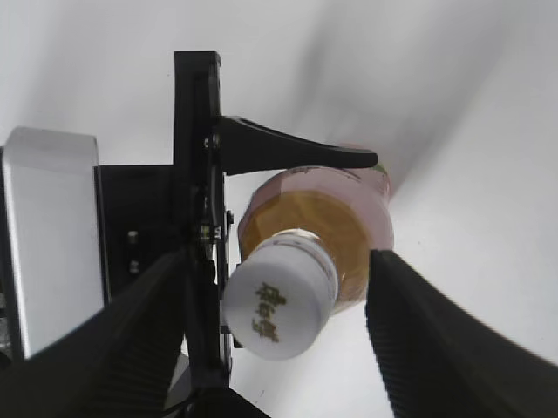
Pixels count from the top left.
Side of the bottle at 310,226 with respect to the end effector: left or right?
Should be right.
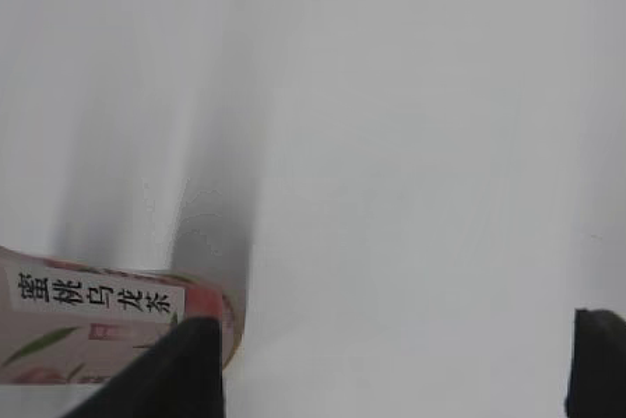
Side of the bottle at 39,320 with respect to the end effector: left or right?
Should be left.
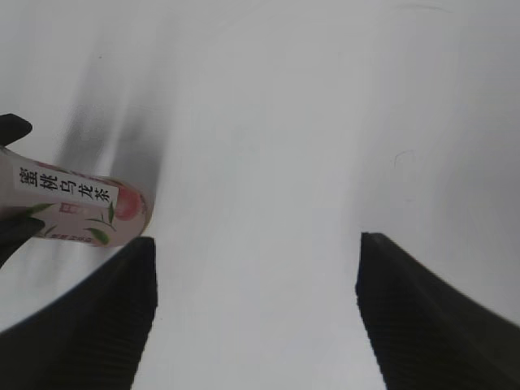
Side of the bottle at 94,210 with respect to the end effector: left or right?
Should be left.
